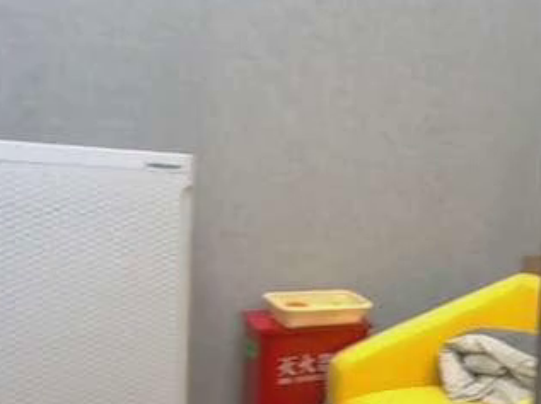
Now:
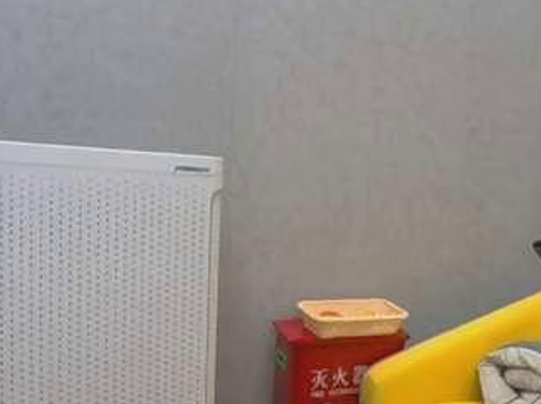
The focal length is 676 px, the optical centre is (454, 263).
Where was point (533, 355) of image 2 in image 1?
[490, 341]
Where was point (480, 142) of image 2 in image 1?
[440, 140]
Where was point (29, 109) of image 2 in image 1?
[2, 108]
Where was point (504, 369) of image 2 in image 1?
[463, 354]
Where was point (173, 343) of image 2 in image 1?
[146, 332]
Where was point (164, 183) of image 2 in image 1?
[136, 179]
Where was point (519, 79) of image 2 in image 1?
[477, 80]
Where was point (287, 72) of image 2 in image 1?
[253, 73]
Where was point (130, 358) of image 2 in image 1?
[105, 347]
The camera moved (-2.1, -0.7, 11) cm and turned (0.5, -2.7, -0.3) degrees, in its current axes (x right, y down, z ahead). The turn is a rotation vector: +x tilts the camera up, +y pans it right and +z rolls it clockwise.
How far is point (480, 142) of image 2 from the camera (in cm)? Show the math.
Match in image 1: (440, 140)
Lens distortion: small
Without the rotation = (440, 140) rotated by (-0.5, 2.7, 0.3) degrees = (472, 146)
Disparity in x = 472 - 480 = -8 px, too small to triangulate
Depth: about 217.3 cm
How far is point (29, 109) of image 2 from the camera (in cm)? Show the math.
Match in image 1: (2, 108)
Lens distortion: too large to triangulate
Depth: about 159.0 cm
